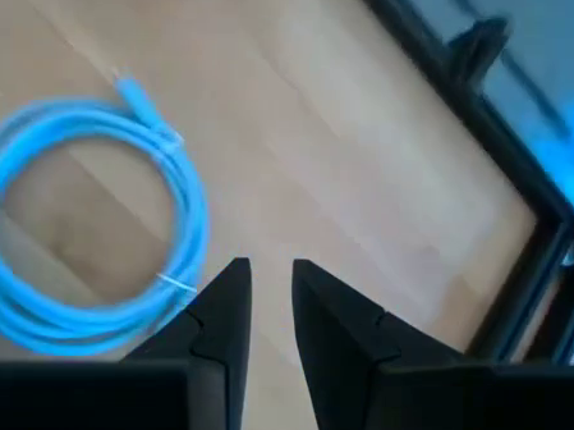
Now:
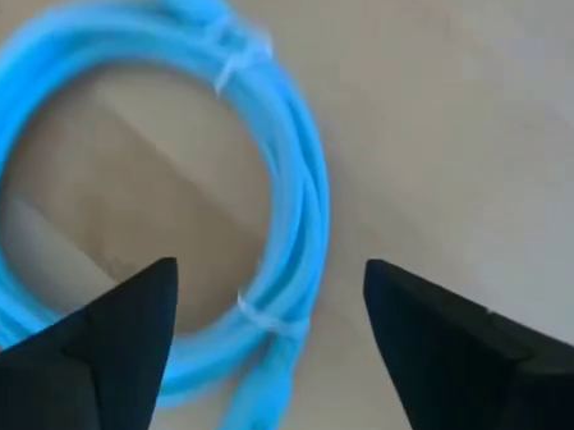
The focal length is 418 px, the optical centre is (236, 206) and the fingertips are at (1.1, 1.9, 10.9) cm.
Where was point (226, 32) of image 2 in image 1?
[164, 131]
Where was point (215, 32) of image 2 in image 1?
[158, 131]
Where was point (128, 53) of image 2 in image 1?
[103, 133]
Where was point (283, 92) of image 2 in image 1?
[191, 165]
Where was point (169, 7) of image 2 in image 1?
[133, 114]
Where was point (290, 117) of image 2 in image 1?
[195, 178]
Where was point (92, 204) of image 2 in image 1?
[58, 220]
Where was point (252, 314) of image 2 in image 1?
[171, 281]
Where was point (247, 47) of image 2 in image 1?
[174, 141]
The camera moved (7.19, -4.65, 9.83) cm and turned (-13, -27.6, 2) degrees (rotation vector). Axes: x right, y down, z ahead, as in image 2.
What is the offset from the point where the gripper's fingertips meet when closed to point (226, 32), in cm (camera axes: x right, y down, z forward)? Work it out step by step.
Match in image 1: (164, 131)
Lens distortion: small
Without the rotation = (164, 131) rotated by (13, 27.6, -2) degrees = (369, 20)
Shift in x = 369 − 226 = 143 px
Pixels from centre = 369 − 236 = 133 px
Depth = (focal length × move right − pixels from centre × move ahead) ÷ shift = (418 × 7.19 − 133 × 9.83) ÷ 143 = (3005.42 − 1307.39) ÷ 143 = 1698.03 ÷ 143 = 11.9 cm
Right of the camera = (x − centre x) × depth ÷ focal length = (226 − 236) × 11.9 ÷ 418 = -0.3 cm
Down from the camera = (y − centre y) × depth ÷ focal length = (32 − 206) × 11.9 ÷ 418 = -5.0 cm
Offset = (right, down, depth) − fingertips = (-0.3, -5.0, 11.9) − (1.1, 1.9, 10.9) = (-1.4, -6.9, 1.0) cm
If I closed now, would that point be between the fingertips? no
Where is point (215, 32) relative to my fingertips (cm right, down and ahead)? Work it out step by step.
Match in image 1: (158, 131)
Lens distortion: small
Without the rotation = (158, 131) rotated by (13, 27.6, -2) degrees = (362, 21)
Shift in x = 362 − 215 = 147 px
Pixels from centre = 362 − 236 = 126 px
Depth = (focal length × move right − pixels from centre × move ahead) ÷ shift = (418 × 7.19 − 126 × 9.83) ÷ 147 = (3005.42 − 1238.58) ÷ 147 = 1766.84 ÷ 147 = 12.0 cm
Right of the camera = (x − centre x) × depth ÷ focal length = (215 − 236) × 12.0 ÷ 418 = -0.6 cm
Down from the camera = (y − centre y) × depth ÷ focal length = (32 − 206) × 12.0 ÷ 418 = -5.0 cm
Offset = (right, down, depth) − fingertips = (-0.6, -5.0, 12.0) − (1.1, 1.9, 10.9) = (-1.7, -6.9, 1.1) cm
If I closed now, would that point be between the fingertips? no
